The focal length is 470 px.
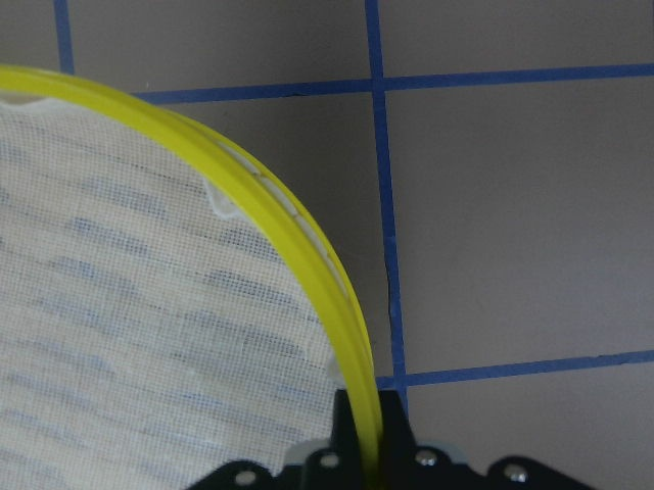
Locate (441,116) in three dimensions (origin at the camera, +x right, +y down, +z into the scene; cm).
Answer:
(8.5, -9.8, 37.1)

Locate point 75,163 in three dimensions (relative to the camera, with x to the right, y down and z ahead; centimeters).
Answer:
(-8.2, -2.5, 15.0)

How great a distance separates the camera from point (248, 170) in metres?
0.125

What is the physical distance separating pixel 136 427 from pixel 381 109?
0.285 meters

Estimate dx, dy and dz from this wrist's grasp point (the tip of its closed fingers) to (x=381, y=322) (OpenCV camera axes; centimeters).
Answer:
(2.8, 0.4, 22.0)

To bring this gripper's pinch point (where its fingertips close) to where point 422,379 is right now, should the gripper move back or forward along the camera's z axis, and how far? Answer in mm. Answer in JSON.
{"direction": "forward", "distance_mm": 225}

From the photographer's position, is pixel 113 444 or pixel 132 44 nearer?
pixel 113 444

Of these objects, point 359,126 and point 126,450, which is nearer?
point 126,450

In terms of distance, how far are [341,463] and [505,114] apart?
1.092ft

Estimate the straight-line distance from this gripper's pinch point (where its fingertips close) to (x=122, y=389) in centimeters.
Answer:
8.4

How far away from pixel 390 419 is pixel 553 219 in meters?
0.303

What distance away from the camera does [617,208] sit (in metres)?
0.385

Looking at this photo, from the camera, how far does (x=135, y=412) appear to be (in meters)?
0.163

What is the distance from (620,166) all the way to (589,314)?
0.124 meters

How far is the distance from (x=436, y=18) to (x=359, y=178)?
5.39 inches

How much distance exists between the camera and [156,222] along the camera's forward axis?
0.501ft

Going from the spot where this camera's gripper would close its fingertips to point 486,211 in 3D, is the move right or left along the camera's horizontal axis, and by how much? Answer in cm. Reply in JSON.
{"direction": "right", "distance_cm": 11.2}

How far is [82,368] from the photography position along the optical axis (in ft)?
0.532

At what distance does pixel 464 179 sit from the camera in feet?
1.232

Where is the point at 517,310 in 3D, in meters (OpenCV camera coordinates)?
(0.150, 0.056, 0.385)

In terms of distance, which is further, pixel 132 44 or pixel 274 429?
pixel 132 44

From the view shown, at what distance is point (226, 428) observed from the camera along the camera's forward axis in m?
0.158

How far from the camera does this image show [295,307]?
151 millimetres

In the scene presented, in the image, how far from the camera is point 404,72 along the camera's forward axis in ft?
1.204

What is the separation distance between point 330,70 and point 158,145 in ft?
0.807
